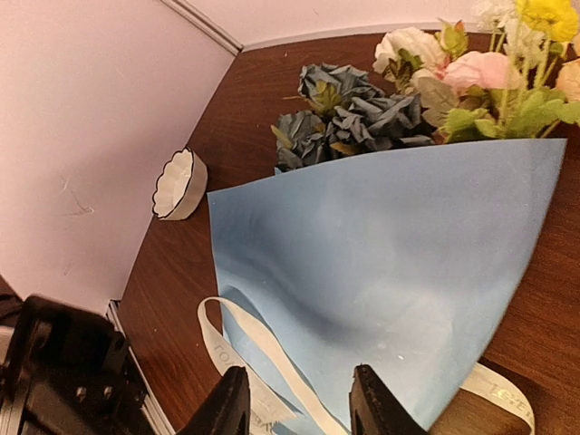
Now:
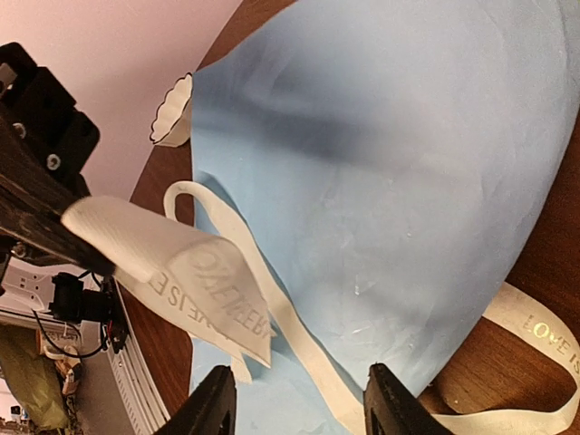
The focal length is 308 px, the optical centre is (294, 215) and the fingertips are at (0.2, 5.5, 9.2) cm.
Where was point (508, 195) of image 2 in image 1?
[471, 325]
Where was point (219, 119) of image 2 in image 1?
[241, 247]
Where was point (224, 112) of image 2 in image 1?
[245, 244]
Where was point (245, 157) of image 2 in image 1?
[268, 282]
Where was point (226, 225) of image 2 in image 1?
[253, 330]
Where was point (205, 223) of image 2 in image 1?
[233, 326]
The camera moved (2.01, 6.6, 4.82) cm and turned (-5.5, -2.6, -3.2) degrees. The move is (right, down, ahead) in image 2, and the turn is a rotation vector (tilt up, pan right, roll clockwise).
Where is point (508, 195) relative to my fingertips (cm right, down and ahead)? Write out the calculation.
Match in image 1: (471, 325)
Lens distortion: too large to triangulate
Depth by eye ≈ 10.9 cm
Right of the camera ≈ 9.1 cm
Down from the camera ≈ -0.9 cm
Offset = (right, down, depth) − fingertips = (9.1, -0.9, 10.9) − (0.2, 5.5, 9.2) = (8.9, -6.4, 1.7) cm
Would the fingertips close on that exact spot? no
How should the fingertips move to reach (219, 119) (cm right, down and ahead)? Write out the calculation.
Match in image 1: (241, 247)
Lens distortion: small
Without the rotation = (241, 247) rotated by (5.5, 2.6, 3.2) degrees = (255, 215)
Shift in y = 215 − 119 = 96 px
Pixels from centre = 215 − 215 = 0 px
Depth = (focal length × move down − pixels from centre × move ahead) ÷ shift = (308 × 6.6 − 0 × 4.82) ÷ 96 = (2032.8 − 0) ÷ 96 = 2032.8 ÷ 96 = 21.2 cm
Right of the camera ≈ -5.4 cm
Down from the camera ≈ -7.0 cm
Offset = (right, down, depth) − fingertips = (-5.4, -7.0, 21.2) − (0.2, 5.5, 9.2) = (-5.6, -12.5, 12.0) cm
Would the fingertips close on that exact spot? no
